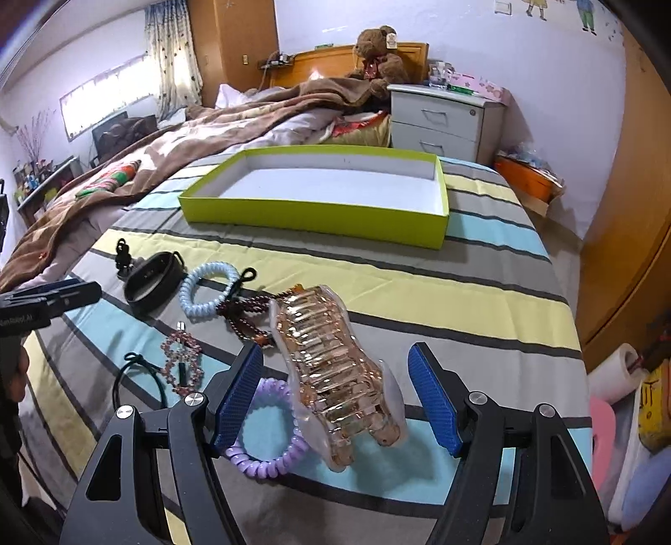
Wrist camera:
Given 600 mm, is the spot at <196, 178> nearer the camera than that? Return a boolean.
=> True
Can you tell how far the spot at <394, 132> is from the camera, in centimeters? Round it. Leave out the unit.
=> 94
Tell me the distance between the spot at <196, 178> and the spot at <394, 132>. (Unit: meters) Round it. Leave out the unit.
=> 0.88
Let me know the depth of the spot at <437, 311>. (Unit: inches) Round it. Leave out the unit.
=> 6
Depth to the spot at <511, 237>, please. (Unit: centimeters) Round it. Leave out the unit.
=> 21
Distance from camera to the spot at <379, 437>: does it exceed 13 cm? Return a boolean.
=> False
